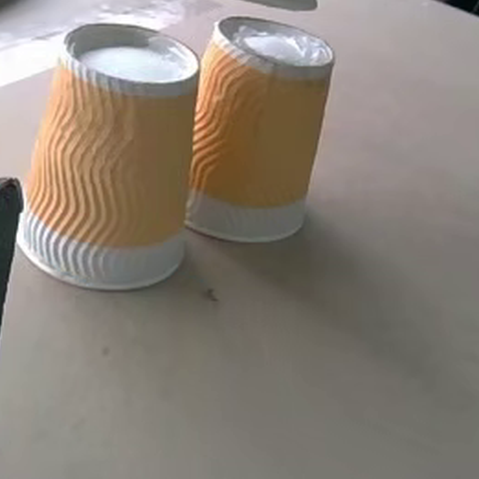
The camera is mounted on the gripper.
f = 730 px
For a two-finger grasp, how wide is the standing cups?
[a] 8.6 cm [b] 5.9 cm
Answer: [b]
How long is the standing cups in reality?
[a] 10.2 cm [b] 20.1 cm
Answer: [a]
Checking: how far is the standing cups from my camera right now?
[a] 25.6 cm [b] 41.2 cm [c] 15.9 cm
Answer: [a]
